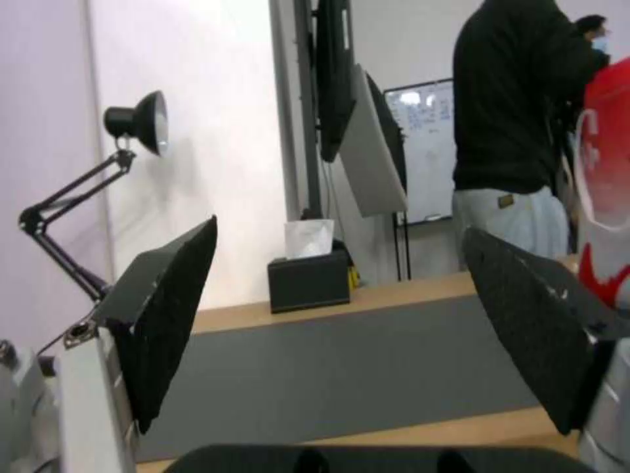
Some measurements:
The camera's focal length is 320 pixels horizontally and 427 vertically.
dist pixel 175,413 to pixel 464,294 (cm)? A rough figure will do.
It comes to 60cm.
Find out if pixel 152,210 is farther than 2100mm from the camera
Nope.
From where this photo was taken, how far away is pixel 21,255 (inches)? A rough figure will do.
Maybe 36in.
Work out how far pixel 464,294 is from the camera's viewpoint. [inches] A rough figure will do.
Maybe 28in.
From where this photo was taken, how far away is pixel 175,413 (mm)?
400mm or so.
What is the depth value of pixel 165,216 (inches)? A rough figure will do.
Pixel 165,216 sits about 37in away.
